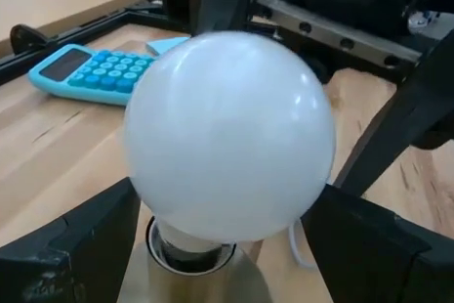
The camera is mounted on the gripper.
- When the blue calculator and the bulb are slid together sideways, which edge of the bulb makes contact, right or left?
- left
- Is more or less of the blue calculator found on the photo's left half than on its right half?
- more
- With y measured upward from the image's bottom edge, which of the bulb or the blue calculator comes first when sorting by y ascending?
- the bulb
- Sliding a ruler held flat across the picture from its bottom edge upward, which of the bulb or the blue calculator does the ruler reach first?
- the bulb
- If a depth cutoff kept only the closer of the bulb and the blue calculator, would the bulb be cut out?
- no
